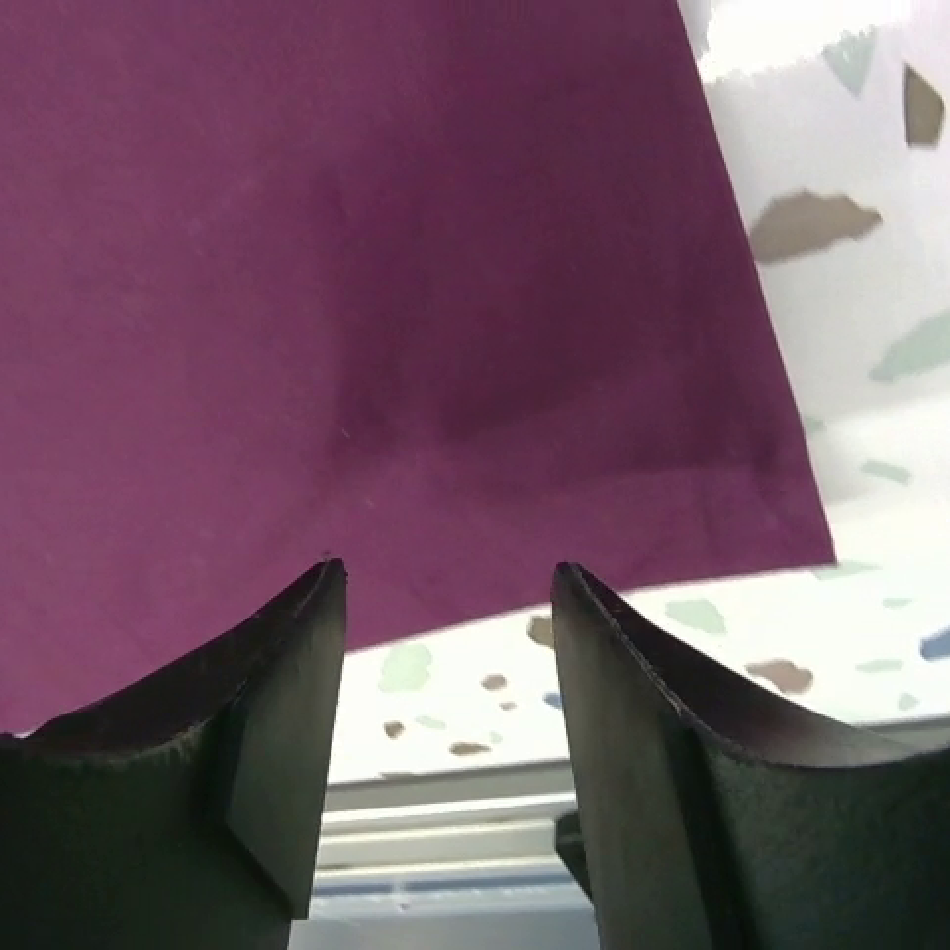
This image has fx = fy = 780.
Q: Could you estimate how far the cloth near column 242, row 297 is from the fingertips of the gripper? [centimeters]
A: approx 6.6 centimetres
